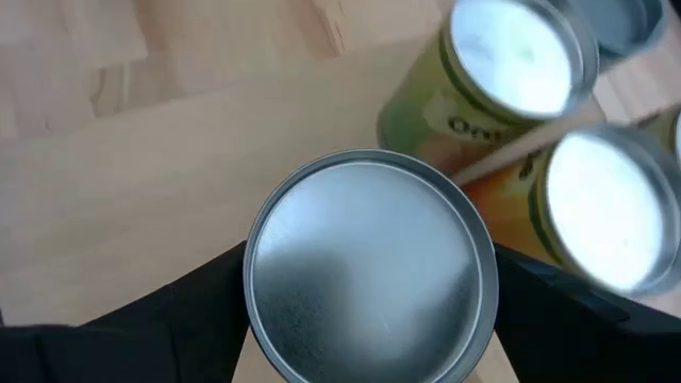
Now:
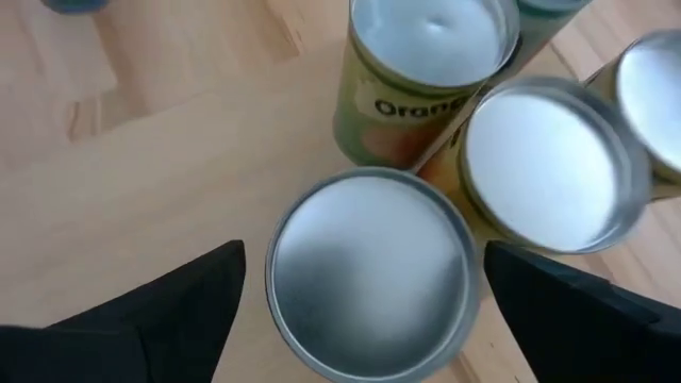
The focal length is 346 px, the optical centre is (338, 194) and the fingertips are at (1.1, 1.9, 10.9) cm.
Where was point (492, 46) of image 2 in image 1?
[565, 85]
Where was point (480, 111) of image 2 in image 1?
[562, 149]
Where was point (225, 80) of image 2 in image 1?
[261, 67]
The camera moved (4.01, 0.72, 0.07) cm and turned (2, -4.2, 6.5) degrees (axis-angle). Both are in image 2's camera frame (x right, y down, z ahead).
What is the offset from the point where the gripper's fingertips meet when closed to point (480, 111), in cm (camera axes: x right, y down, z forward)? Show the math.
In image 1: (562, 149)
Lens distortion: small
Corrected for the turn = (562, 149) rotated by (-2, 4.2, -6.5) degrees = (592, 132)
Parallax in x = 592 - 480 = 112 px
Pixels from centre = 592 - 338 = 254 px
Depth = (focal length * move right - pixels from centre * move ahead) / parallax = (346 * 4.01 - 254 * 0.07) / 112 = (1387.46 - 17.78) / 112 = 1369.68 / 112 = 12.2 cm
Right of the camera = (x - centre x) * depth / focal length = (480 - 338) * 12.2 / 346 = 5.0 cm
Down from the camera = (y - centre y) * depth / focal length = (111 - 194) * 12.2 / 346 = -2.9 cm
Offset = (right, down, depth) - fingertips = (5.0, -2.9, 12.2) - (1.1, 1.9, 10.9) = (3.9, -4.8, 1.3) cm
Between the fingers? no
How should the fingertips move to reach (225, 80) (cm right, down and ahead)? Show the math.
In image 1: (261, 67)
Lens distortion: small
Corrected for the turn = (261, 67) rotated by (-2, 4.2, -6.5) degrees = (275, 90)
Parallax in x = 275 - 225 = 50 px
Pixels from centre = 275 - 338 = -63 px
Depth = (focal length * move right - pixels from centre * move ahead) / parallax = (346 * 4.01 - (-63) * 0.07) / 50 = (1387.46 - (-4.41)) / 50 = 1391.87 / 50 = 27.8 cm
Right of the camera = (x - centre x) * depth / focal length = (225 - 338) * 27.8 / 346 = -9.1 cm
Down from the camera = (y - centre y) * depth / focal length = (80 - 194) * 27.8 / 346 = -9.2 cm
Offset = (right, down, depth) - fingertips = (-9.1, -9.2, 27.8) - (1.1, 1.9, 10.9) = (-10.2, -11.1, 16.9) cm
Between the fingers? no
